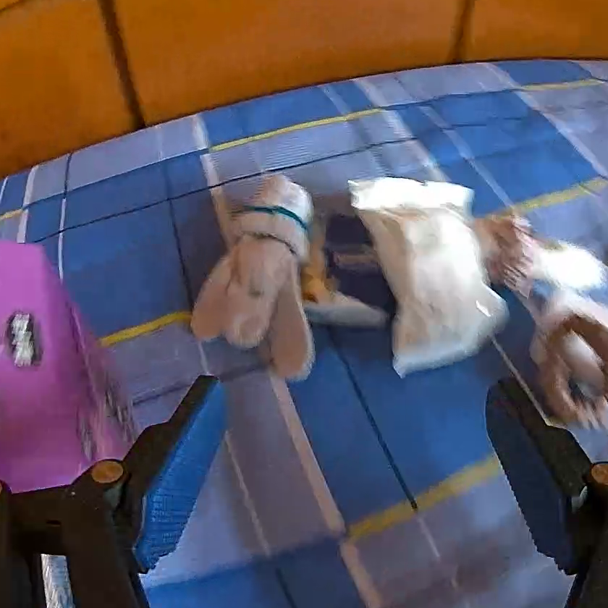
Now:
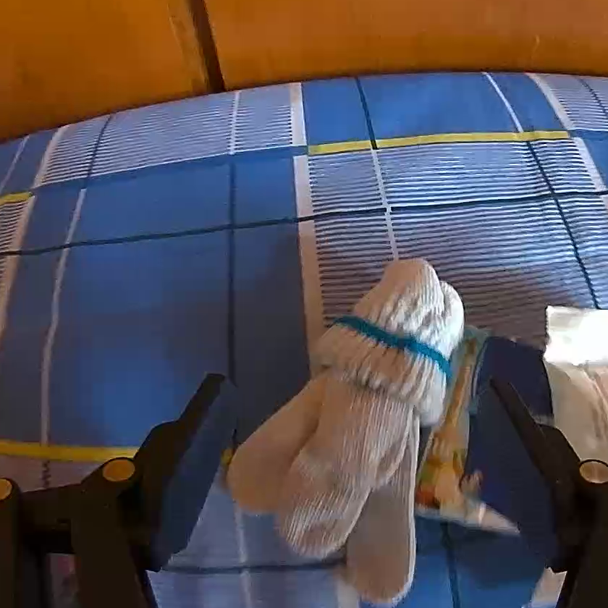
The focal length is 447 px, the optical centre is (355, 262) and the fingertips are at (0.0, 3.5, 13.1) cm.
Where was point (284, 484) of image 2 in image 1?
[225, 309]
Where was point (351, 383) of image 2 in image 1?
[251, 236]
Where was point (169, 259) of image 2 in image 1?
[133, 223]
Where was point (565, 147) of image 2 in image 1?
[378, 118]
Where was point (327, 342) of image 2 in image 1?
[236, 225]
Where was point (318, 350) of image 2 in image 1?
[232, 233]
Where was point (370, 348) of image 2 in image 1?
[258, 218]
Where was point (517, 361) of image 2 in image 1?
[349, 225]
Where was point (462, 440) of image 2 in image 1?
[323, 264]
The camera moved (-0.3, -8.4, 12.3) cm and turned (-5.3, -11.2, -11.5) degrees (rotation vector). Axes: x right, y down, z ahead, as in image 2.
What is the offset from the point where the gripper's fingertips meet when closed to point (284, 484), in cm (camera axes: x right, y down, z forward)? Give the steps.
In image 1: (225, 309)
Lens distortion: too large to triangulate
Depth ≈ 13.6 cm
Right of the camera ≈ -2.4 cm
Down from the camera ≈ 7.5 cm
Offset = (right, down, depth) - fingertips = (-2.4, 7.5, 13.6) - (0.0, 3.5, 13.1) = (-2.4, 4.0, 0.5) cm
If I closed now, would that point be between the fingertips? no
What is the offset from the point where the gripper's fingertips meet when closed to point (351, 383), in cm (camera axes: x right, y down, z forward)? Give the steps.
In image 1: (251, 236)
Lens distortion: small
Without the rotation = (251, 236) rotated by (5.3, 11.2, 11.5) degrees = (350, 184)
Shift in y = 184 - 383 = -199 px
Pixels from centre = 184 - 262 = -78 px
Depth = (focal length · move down - pixels from centre · move ahead) / shift = (447 · (-8.4) - (-78) · 12.3) / (-199) = (-3754.8 - (-959.4)) / (-199) = -2795.4 / (-199) = 14.0 cm
Right of the camera = (x - centre x) · depth / focal length = (351 - 355) · 14.0 / 447 = -0.1 cm
Down from the camera = (y - centre y) · depth / focal length = (383 - 262) · 14.0 / 447 = 3.8 cm
Offset = (right, down, depth) - fingertips = (-0.1, 3.8, 14.0) - (0.0, 3.5, 13.1) = (-0.1, 0.3, 0.9) cm
If I closed now, would that point be between the fingertips? maybe
